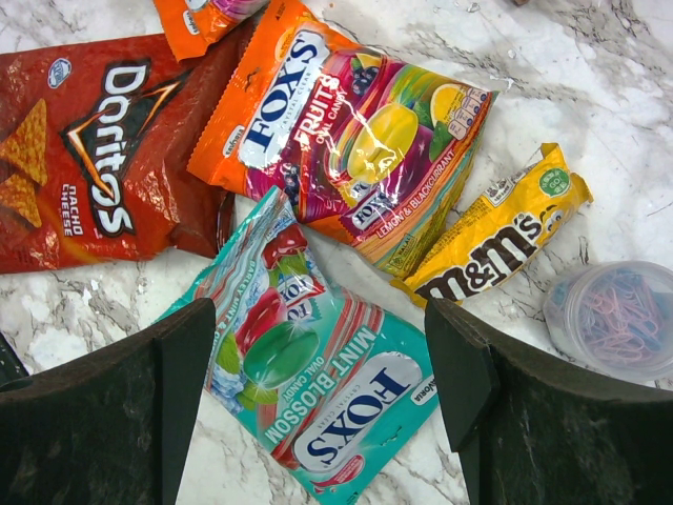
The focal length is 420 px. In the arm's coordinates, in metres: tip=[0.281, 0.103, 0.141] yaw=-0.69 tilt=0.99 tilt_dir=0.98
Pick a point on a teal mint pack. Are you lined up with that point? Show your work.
Teal mint pack: at (323, 374)
Going straight down, the gripper lands at: (345, 302)
Gap right in the image ≈ -0.015 m
Gap up in the image ≈ -0.041 m
Image right, in the arm's axes = (cos(yaw), sin(yaw)) = (cos(-0.69), sin(-0.69)) = (0.771, -0.637)
Image up, in the arm's axes = (-sin(yaw), cos(yaw)) = (0.637, 0.771)
Move = gap right * image right + gap up * image up = -0.015 * (0.771, -0.637) + (-0.041) * (0.637, 0.771) = (-0.038, -0.022) m
New position = tip + move = (0.281, 0.103) + (-0.038, -0.022) = (0.243, 0.081) m
Length of the move = sqrt((-0.038)^2 + (-0.022)^2) = 0.044 m
Lined up (within 0.02 m)? 0.044 >= 0.02, so no
